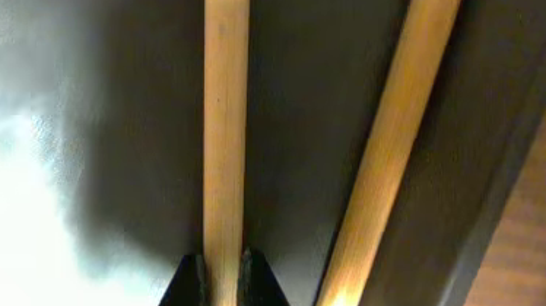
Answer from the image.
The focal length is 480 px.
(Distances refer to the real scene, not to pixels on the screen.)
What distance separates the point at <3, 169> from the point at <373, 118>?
approx. 7.2 centimetres
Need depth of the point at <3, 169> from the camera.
approx. 8.6 centimetres
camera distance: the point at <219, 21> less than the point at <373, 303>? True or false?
true
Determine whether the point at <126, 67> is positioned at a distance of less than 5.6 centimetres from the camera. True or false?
false
